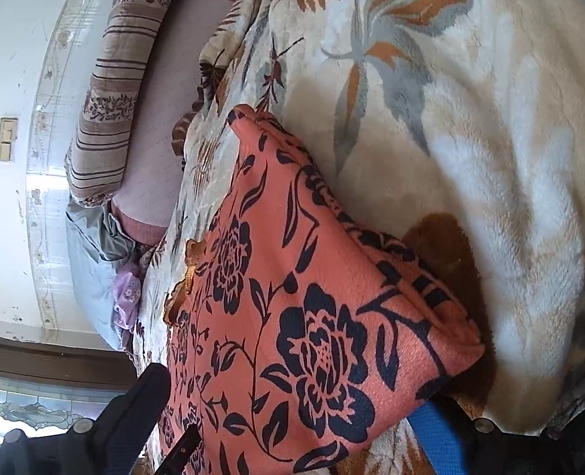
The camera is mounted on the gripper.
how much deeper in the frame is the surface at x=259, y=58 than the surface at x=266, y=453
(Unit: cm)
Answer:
21.7 cm
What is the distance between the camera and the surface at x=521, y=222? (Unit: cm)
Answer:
7.0 cm
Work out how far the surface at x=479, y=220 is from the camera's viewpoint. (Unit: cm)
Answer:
8.4 cm
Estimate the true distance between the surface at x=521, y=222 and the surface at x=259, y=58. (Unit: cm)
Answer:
38.2 cm
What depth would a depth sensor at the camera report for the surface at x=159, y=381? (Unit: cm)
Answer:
8.8 cm
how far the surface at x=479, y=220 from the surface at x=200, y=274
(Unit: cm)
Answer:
28.2 cm
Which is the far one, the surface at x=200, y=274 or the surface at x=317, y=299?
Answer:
The surface at x=200, y=274
